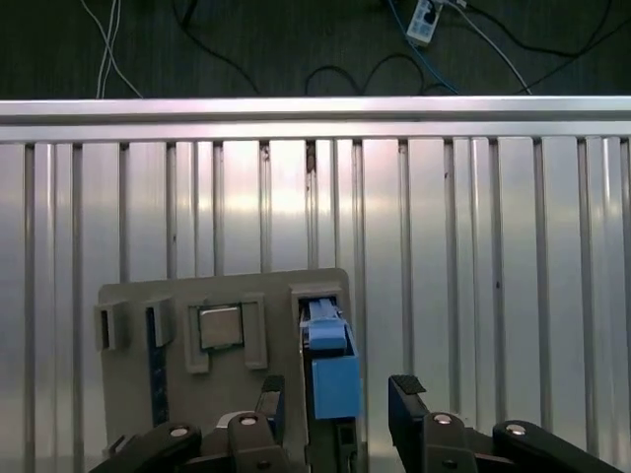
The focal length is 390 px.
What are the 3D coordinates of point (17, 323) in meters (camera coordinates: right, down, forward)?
(-0.249, 0.070, 0.326)

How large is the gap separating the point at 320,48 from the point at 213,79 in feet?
1.112

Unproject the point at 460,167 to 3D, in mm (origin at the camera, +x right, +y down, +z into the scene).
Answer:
(129, -65, 340)

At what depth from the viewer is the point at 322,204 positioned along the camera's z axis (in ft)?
1.102

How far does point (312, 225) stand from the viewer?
33.8cm

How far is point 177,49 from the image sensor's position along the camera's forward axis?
3.859 ft

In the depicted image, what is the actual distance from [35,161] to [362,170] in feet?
0.918

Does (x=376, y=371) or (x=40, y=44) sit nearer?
(x=376, y=371)

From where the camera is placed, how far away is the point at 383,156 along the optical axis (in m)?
0.339

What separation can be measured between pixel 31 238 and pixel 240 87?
964mm

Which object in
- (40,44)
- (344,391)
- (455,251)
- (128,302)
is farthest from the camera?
(40,44)

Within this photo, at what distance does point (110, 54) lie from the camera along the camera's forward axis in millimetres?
1176

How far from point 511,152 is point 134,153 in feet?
1.074

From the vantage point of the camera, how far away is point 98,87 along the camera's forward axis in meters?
1.174

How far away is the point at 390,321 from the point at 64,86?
4.241 feet

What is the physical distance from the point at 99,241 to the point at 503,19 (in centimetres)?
136.1

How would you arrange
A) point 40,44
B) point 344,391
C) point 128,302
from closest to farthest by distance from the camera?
point 344,391
point 128,302
point 40,44

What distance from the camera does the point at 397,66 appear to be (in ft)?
3.910

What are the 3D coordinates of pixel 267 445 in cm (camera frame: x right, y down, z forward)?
(-1.1, 5.2, 9.8)

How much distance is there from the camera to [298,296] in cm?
28.7

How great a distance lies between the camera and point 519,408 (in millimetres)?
334

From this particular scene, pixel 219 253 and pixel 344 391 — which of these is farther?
pixel 219 253
